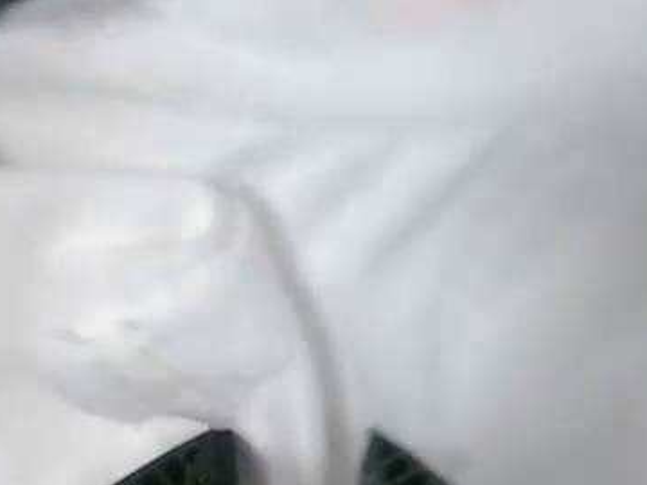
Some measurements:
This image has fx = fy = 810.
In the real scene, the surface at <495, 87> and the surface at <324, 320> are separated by 0.042 metres, point to point.
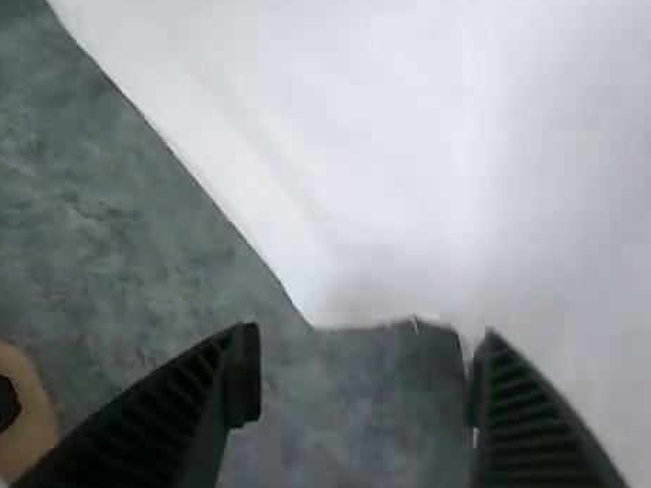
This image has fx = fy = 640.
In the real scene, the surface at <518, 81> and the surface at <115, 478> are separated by 0.129 metres, point to point.
